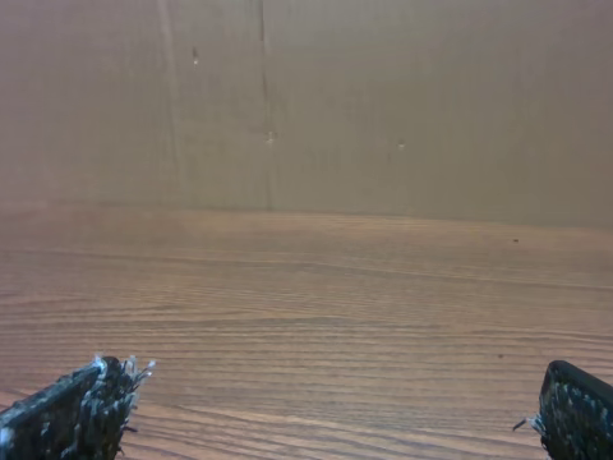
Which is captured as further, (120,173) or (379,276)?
(120,173)

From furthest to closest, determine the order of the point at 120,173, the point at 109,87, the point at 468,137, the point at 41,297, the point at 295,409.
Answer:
the point at 120,173
the point at 109,87
the point at 468,137
the point at 41,297
the point at 295,409

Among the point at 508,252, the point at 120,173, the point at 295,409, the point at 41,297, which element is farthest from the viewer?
the point at 120,173

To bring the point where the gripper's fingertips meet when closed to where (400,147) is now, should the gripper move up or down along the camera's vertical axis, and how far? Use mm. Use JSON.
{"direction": "up", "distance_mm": 152}

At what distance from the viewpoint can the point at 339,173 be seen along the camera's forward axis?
614 mm

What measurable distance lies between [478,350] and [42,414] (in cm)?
35.4

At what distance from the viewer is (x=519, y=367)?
0.33 m

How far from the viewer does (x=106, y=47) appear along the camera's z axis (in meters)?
0.60

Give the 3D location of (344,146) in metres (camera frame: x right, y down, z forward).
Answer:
(0.056, -0.121, 0.595)

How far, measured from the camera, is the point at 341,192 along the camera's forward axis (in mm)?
624

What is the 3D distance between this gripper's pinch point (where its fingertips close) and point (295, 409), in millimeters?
239

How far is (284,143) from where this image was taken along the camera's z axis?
2.009 ft

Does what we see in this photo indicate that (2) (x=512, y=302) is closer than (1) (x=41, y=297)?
Yes

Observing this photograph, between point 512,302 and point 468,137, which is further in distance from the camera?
point 468,137

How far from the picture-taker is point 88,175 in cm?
69.6

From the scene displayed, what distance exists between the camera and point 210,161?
646 millimetres

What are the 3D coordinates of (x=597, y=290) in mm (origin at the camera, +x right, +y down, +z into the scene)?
(319, 67, 427)

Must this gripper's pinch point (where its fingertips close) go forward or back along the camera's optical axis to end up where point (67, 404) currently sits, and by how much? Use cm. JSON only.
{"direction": "back", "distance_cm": 1.8}

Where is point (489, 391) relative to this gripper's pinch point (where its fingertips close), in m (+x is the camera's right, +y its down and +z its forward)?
(0.137, 0.093, 0.220)

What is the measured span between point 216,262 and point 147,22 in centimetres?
34.6

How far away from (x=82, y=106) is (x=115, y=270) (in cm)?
29.3

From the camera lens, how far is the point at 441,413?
299mm

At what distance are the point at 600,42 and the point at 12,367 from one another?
710 mm

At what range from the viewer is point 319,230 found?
0.59 m

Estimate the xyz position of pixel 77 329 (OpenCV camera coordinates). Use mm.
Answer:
(-217, 94, 412)

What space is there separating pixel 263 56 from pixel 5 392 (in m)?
0.46

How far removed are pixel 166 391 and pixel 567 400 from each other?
0.31 metres
